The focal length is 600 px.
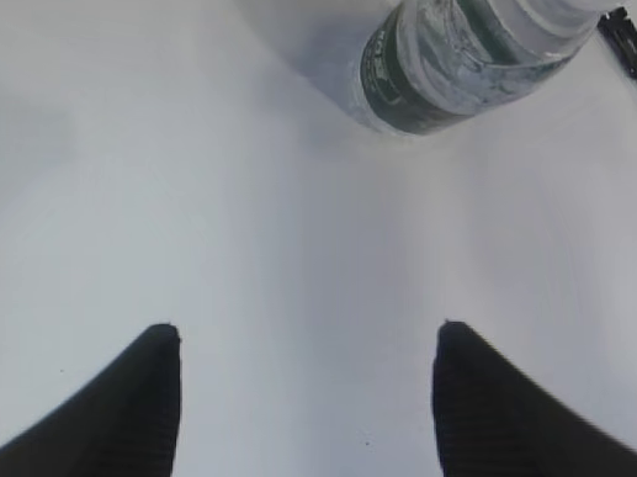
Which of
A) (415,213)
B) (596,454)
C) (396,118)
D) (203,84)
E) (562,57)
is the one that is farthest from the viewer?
(415,213)

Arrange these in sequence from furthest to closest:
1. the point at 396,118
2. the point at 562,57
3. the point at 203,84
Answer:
the point at 203,84 > the point at 396,118 > the point at 562,57

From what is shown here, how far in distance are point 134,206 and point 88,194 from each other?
22 mm

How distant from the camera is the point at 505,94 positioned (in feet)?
0.701

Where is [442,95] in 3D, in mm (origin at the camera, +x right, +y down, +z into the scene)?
(47, -54, 227)

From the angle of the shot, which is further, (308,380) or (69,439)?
(308,380)

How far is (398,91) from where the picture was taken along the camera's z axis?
0.812 ft

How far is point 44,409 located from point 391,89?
0.214 m

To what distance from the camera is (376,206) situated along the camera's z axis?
1.032ft

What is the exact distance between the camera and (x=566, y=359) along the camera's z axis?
1.115ft

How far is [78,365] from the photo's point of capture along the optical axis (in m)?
0.286

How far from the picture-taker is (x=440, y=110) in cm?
23.9

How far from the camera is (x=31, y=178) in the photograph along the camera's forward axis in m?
0.279

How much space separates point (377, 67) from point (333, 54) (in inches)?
2.27

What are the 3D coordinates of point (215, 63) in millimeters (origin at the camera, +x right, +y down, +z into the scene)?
(-51, -87, 295)

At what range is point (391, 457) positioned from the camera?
1.051 feet

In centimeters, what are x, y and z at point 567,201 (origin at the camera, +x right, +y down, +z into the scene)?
(13.6, -2.1, 33.8)

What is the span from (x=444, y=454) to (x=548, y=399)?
31 mm

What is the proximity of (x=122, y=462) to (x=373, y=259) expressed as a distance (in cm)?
23.6

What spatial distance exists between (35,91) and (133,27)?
0.181 feet

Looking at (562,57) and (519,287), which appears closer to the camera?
(562,57)

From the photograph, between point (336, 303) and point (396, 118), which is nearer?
point (396, 118)

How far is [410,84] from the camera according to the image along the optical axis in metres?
0.234
